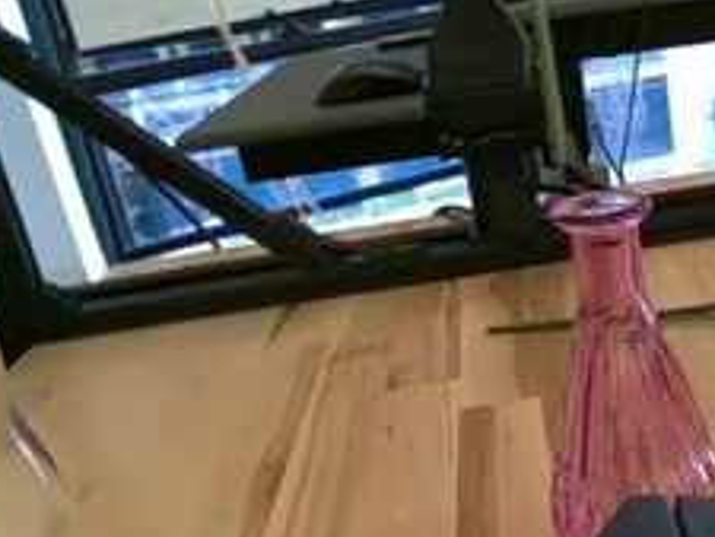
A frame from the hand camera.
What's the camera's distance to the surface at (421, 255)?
It's roughly 78.1 cm from the lens.
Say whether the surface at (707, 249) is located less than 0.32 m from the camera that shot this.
No
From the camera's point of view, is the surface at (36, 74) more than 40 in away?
No
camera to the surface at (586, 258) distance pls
About 34.9 cm.
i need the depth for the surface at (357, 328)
71.6 cm.
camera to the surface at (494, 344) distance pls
The depth is 63.6 cm.
